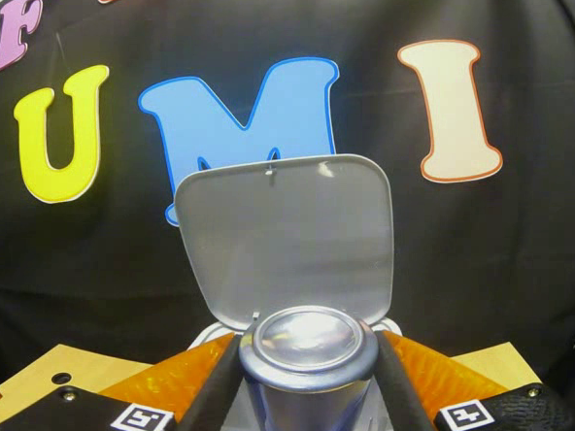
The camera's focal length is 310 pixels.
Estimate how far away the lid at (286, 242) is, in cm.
29.1
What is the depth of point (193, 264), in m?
0.286
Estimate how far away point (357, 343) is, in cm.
12.6
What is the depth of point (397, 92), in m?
0.505
